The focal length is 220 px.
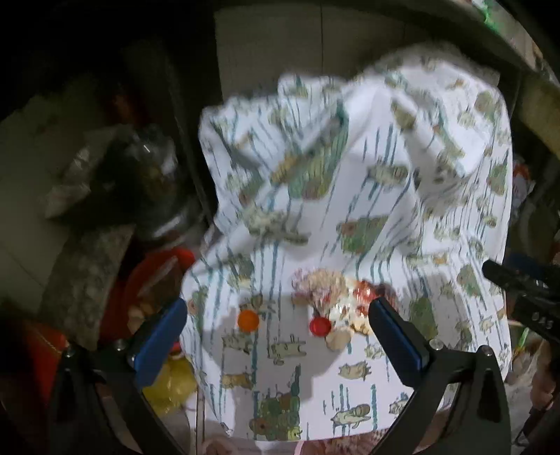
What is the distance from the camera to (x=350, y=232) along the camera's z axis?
0.252 meters

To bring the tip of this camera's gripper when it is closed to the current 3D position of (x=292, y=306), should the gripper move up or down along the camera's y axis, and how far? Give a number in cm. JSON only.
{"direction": "down", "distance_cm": 6.7}

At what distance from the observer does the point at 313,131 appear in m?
0.169

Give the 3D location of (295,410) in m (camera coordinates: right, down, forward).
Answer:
(0.022, 0.220, 0.203)

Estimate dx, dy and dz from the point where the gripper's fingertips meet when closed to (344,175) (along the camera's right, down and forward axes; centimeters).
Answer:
(6.3, -9.1, 6.0)

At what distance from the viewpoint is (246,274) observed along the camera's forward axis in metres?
0.289

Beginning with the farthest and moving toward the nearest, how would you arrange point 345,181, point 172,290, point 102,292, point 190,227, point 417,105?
point 190,227, point 172,290, point 102,292, point 417,105, point 345,181

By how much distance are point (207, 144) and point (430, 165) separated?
379 mm

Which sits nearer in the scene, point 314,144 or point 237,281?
point 314,144

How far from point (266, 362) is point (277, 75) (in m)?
0.674

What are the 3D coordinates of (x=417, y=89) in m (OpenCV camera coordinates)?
(0.227, -0.239, 0.232)

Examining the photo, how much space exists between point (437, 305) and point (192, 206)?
555mm

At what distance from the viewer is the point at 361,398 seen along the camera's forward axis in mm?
205

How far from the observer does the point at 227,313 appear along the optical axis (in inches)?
11.06

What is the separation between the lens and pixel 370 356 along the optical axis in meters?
0.242

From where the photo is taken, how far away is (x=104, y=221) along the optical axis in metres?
0.392

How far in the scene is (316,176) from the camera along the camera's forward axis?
17.2cm

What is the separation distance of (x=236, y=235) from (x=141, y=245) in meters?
0.359

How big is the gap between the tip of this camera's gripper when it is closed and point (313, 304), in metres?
0.160

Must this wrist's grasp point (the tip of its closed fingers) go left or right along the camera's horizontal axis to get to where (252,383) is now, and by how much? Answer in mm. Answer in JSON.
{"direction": "left", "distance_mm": 33}

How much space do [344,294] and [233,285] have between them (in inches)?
6.08

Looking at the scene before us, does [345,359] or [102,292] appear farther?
[102,292]

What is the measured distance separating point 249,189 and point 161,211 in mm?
188

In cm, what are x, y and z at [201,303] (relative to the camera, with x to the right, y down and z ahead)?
(-10.9, 9.7, 28.2)

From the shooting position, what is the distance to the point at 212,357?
0.796ft

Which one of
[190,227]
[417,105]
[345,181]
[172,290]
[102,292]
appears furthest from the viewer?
[190,227]
